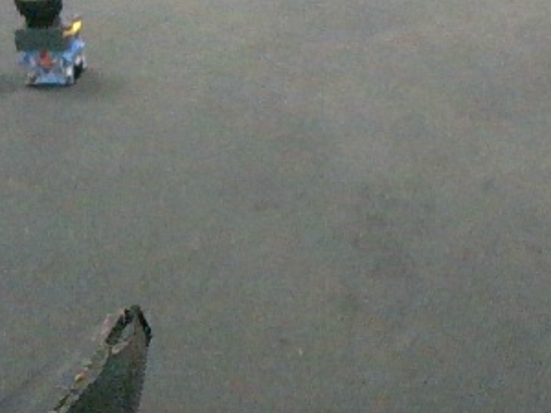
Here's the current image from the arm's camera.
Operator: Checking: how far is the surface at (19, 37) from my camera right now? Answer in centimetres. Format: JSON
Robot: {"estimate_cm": 50.2}
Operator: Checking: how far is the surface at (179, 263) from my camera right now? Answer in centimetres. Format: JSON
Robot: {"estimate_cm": 34.9}
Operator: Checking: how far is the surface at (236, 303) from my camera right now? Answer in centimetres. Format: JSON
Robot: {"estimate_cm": 32.3}
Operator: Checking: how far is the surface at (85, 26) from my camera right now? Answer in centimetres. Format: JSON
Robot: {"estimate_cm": 61.9}
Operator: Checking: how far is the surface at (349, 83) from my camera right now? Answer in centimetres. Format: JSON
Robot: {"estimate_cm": 50.5}
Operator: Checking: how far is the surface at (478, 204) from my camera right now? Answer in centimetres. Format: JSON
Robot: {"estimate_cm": 37.2}
